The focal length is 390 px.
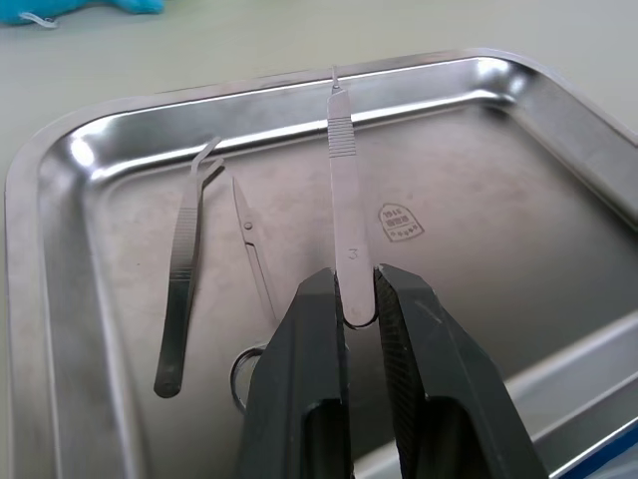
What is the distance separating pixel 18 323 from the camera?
0.360 ft

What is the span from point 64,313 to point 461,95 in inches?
9.55

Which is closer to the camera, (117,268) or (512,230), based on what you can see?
(117,268)

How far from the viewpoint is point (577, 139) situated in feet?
0.741

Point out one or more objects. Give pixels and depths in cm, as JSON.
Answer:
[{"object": "scalpel handle", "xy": [344, 191], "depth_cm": 11.7}]

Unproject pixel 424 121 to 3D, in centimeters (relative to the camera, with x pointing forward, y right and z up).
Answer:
(23.9, 6.4, 7.2)

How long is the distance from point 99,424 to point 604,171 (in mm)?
261

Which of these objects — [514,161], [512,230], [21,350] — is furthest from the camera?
[514,161]

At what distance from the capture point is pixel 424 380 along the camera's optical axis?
0.202 ft

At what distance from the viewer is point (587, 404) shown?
0.429 feet

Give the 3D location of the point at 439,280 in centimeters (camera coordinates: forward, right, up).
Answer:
(16.6, 5.0, -1.7)

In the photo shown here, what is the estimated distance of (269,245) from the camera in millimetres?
166

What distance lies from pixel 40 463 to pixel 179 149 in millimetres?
138

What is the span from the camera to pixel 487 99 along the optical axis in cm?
25.5

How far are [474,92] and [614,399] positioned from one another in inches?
7.52

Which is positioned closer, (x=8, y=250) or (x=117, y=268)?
(x=8, y=250)

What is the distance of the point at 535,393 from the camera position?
13.2 cm

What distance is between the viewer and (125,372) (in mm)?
129
